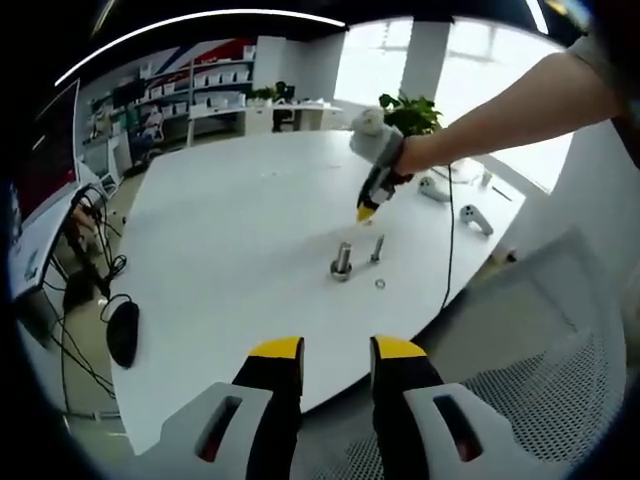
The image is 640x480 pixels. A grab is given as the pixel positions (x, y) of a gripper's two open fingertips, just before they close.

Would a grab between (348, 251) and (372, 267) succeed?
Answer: No

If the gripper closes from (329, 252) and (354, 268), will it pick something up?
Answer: Yes

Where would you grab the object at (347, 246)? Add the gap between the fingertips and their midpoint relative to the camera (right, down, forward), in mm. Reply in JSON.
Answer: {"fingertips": [[324, 260], [360, 259]], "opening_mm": 59, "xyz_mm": [15, 26, 340]}

